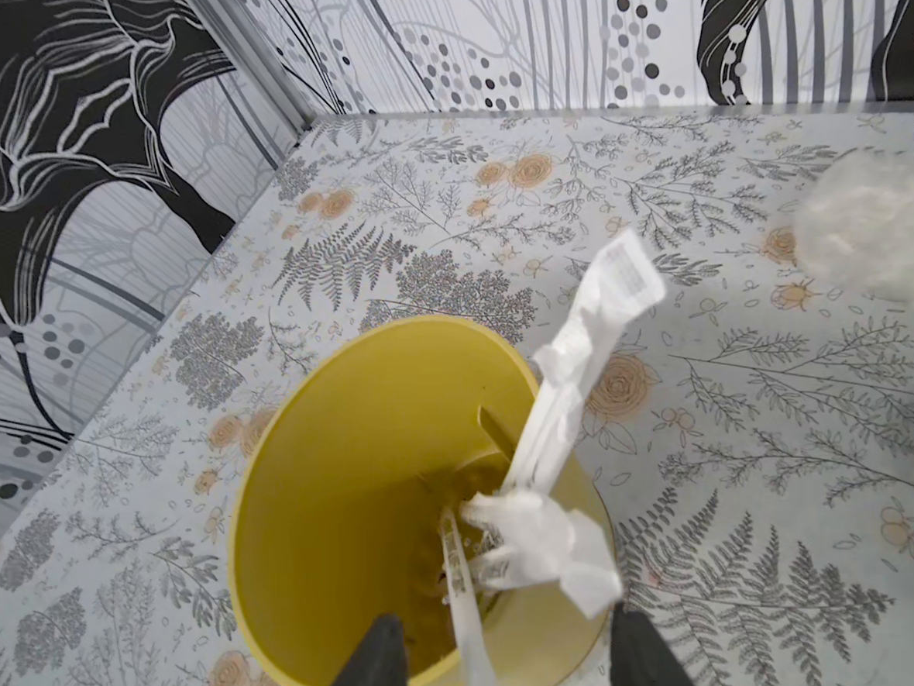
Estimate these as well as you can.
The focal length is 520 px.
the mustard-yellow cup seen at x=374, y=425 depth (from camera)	0.226 metres
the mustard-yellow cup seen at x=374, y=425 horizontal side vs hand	Left
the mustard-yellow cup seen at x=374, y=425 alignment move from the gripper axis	Left: 0.060 metres, down: 0.043 metres
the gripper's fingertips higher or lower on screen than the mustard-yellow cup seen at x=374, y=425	Lower
